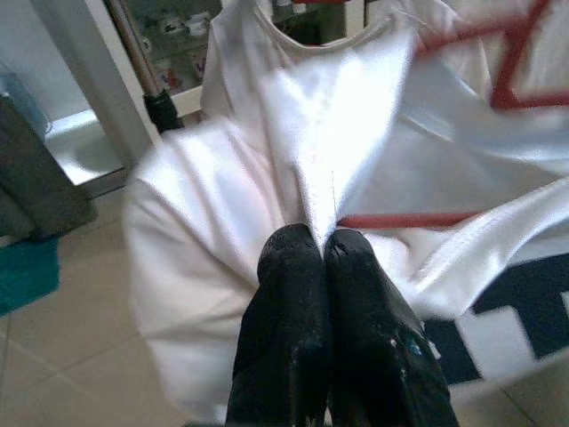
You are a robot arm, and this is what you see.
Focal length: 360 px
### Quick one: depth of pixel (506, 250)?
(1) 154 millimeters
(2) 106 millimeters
(2) 106 millimeters

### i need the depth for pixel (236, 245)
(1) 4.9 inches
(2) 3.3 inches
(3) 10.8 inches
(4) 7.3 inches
(1) 4.9 inches

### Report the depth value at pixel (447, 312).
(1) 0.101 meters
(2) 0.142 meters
(1) 0.101 meters

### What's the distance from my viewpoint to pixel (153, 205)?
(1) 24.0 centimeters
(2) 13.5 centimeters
(2) 13.5 centimeters

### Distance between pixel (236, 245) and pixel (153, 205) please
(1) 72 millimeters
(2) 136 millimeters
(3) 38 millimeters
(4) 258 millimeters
(3) 38 millimeters

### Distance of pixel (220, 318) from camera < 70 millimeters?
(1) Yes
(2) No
(2) No

